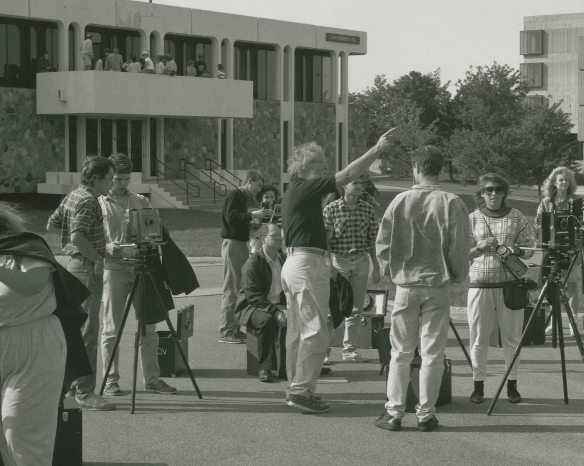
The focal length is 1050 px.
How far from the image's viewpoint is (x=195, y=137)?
43211mm

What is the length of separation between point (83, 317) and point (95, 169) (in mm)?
2635

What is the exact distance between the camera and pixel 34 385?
5374 millimetres

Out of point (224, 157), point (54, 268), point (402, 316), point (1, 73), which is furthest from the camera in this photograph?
point (224, 157)

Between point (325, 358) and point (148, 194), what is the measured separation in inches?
1236

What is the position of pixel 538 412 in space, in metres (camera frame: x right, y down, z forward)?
(1.96, 1.43, 8.42)

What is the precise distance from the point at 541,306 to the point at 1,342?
7.09m

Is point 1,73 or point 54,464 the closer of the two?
point 54,464

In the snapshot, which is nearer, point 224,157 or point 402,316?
point 402,316

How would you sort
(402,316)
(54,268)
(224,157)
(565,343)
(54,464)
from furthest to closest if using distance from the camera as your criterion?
(224,157) → (565,343) → (402,316) → (54,464) → (54,268)

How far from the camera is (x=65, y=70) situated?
38200mm

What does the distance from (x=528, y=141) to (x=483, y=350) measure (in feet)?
170

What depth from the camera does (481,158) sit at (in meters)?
58.7

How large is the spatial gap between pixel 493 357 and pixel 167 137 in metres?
32.3

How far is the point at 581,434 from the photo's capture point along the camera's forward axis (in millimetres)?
7682

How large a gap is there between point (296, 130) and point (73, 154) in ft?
42.6

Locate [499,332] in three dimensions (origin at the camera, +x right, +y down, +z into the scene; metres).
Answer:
(1.84, 0.88, 9.41)

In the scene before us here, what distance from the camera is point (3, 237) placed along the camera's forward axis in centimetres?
531

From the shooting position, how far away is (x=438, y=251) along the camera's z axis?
7642mm

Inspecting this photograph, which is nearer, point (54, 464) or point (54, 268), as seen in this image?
point (54, 268)

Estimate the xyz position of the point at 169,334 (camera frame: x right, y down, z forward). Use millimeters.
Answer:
(-1139, 940, 9713)

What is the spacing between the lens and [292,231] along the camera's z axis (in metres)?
8.22

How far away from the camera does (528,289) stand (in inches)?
342
